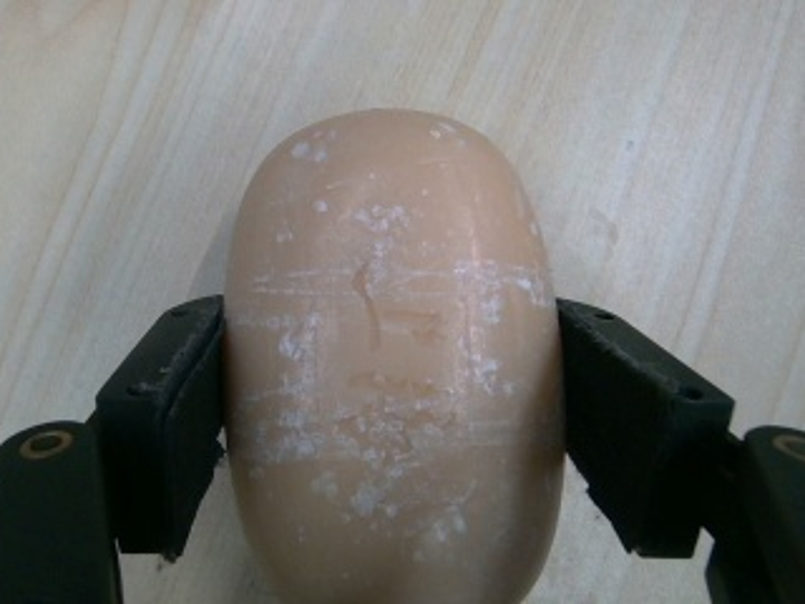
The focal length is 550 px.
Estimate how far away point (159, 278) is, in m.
0.126
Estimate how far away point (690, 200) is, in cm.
12.3
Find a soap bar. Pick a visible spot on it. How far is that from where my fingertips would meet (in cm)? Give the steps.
Where the fingertips would meet: at (383, 338), depth ≈ 11.4 cm
Soap bar: at (393, 381), depth ≈ 7.5 cm
Forward = object depth − fingertip depth = 7.5 − 11.4 = -3.9 cm
Right of the fingertips ≈ -0.2 cm
Down from the fingertips ≈ 0.3 cm
Total distance = √(forward² + right² + down²) = √((-3.9)² + (-0.2)² + 0.3²) = 3.9 cm
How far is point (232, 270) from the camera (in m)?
0.089
